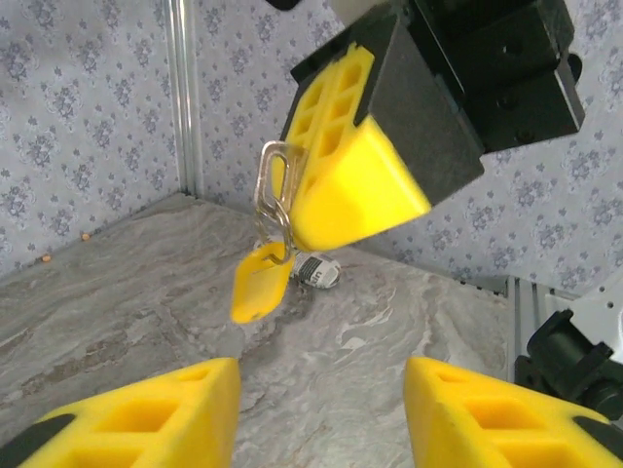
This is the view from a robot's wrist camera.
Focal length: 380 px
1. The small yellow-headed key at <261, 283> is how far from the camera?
11.8 cm
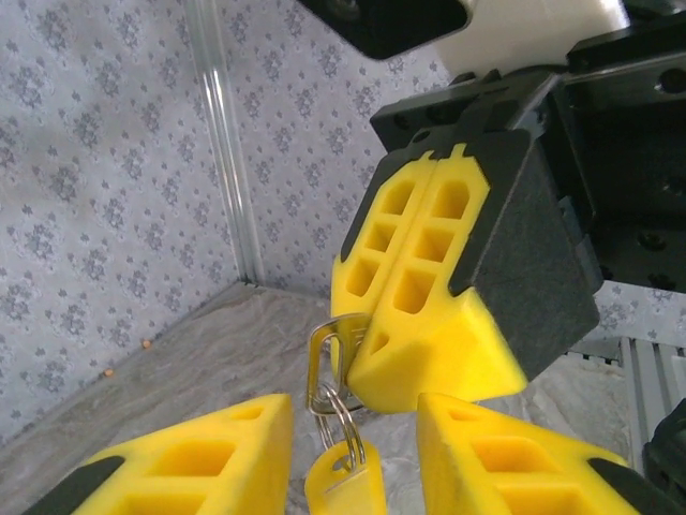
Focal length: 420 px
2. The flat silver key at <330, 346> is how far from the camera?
10.8 cm
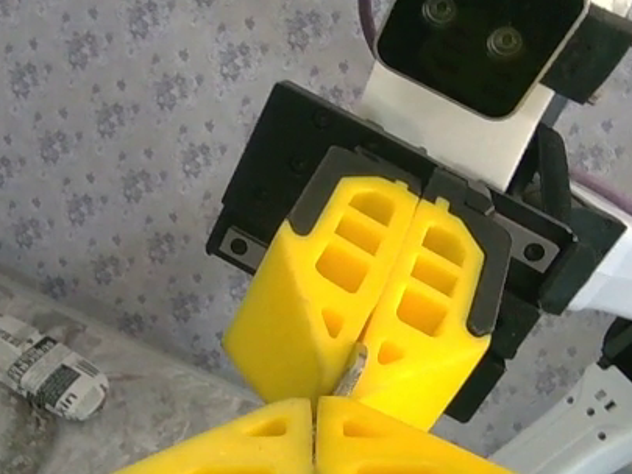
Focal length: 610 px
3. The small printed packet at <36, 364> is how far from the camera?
61.5 cm
